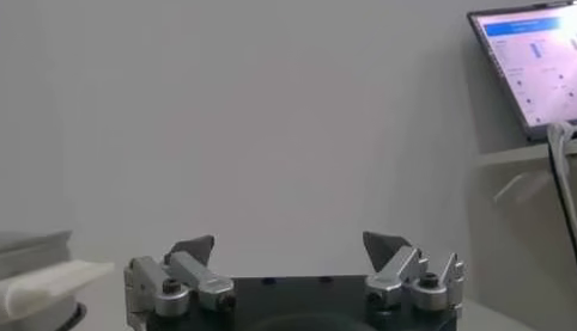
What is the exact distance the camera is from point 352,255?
63.4 cm

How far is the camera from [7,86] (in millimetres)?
586

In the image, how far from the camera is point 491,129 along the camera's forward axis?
654 millimetres

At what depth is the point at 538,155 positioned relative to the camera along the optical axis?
0.499m

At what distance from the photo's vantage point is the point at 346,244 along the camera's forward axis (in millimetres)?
631

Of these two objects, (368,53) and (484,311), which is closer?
(484,311)

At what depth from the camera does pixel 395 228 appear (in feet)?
2.078

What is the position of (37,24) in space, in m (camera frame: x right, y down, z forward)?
(-0.386, -0.217, 0.588)

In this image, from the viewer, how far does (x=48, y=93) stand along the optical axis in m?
0.591

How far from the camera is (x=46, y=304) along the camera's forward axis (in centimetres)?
23.3

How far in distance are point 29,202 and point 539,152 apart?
0.714 metres

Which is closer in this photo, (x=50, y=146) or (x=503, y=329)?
(x=503, y=329)

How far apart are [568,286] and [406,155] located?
0.331m

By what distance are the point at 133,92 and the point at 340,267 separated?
1.384ft

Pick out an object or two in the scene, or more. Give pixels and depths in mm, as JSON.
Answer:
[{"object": "laptop", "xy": [570, 56], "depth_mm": 620}]

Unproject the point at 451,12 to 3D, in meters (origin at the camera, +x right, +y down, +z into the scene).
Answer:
(0.275, -0.259, 0.663)

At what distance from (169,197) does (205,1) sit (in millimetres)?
313

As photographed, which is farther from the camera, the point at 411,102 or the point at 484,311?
the point at 411,102
